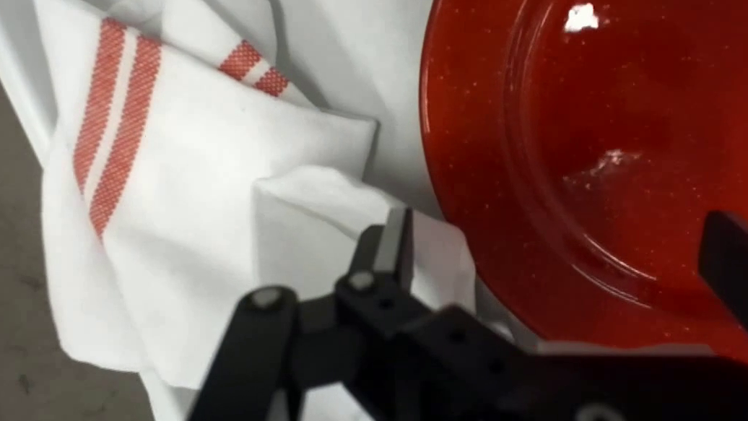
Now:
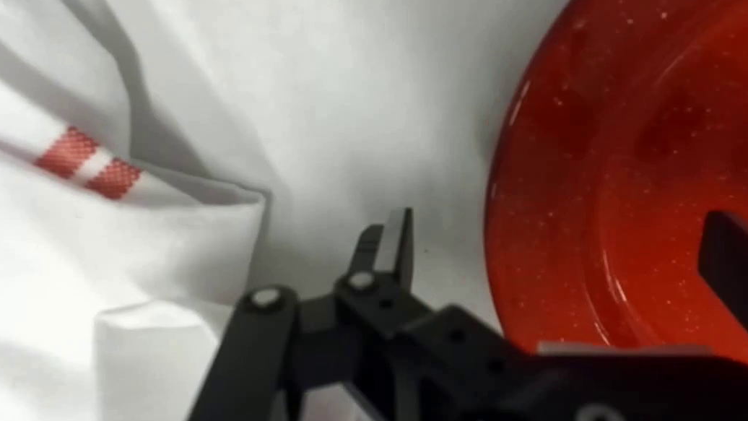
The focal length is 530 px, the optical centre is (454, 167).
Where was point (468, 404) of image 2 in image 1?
on the gripper
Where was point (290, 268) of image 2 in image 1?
[391, 191]
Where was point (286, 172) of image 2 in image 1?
[391, 101]
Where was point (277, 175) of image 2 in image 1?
[384, 104]
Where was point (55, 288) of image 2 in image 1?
[218, 178]
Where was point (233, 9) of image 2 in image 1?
out of view
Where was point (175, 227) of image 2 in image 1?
[313, 124]
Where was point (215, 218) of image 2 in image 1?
[340, 124]
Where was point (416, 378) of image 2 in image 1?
on the gripper
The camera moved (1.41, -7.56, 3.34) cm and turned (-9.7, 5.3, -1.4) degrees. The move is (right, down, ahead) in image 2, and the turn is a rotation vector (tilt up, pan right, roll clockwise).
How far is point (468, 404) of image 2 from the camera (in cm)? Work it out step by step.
In image 1: it moves with the camera, so can't triangulate
Estimated depth ≈ 8.3 cm
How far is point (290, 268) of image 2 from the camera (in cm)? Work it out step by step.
In image 1: (391, 191)
Lens distortion: small
Corrected for the turn = (391, 191) rotated by (9.7, -5.3, 1.4) degrees = (340, 98)
Parallax in y = 98 − 268 = -170 px
Pixels from centre = 98 − 167 = -69 px
Depth = (focal length × move down − pixels from centre × move ahead) ÷ parallax = (530 × (-7.56) − (-69) × 3.34) ÷ (-170) = (-4006.8 − (-230.46)) ÷ (-170) = -3776.34 ÷ (-170) = 22.2 cm
